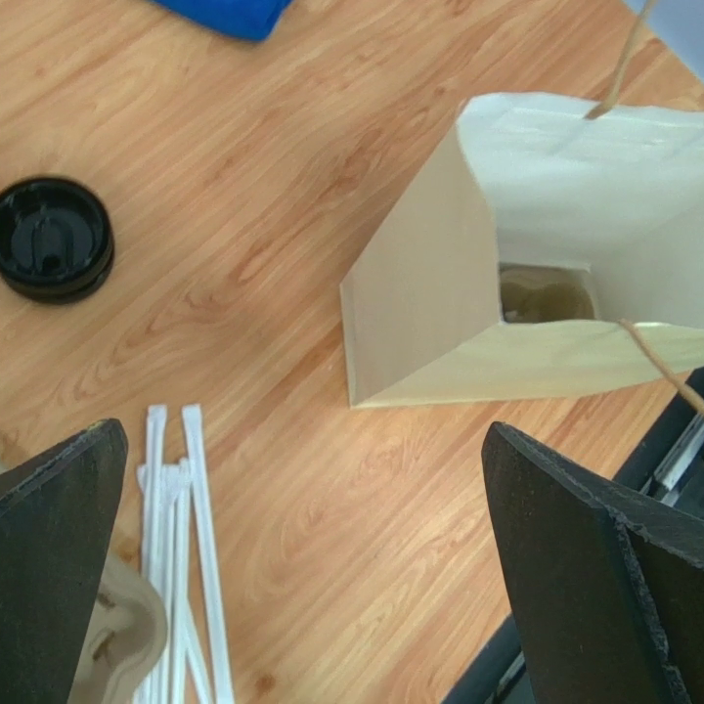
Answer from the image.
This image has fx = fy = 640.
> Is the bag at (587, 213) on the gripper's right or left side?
right
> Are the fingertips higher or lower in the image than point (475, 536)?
Higher.
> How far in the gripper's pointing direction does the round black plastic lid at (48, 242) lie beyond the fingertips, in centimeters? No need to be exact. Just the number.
28
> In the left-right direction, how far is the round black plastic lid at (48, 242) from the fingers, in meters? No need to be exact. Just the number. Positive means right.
-0.19
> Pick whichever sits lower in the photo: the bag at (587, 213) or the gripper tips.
The gripper tips.
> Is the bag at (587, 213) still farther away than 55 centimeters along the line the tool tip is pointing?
No.
